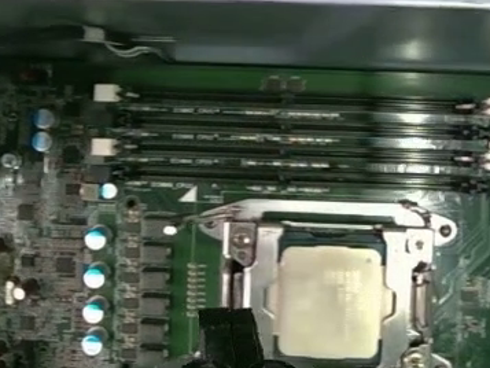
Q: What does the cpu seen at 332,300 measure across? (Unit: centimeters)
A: around 4.3 centimeters
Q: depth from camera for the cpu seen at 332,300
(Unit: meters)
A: around 0.209 meters
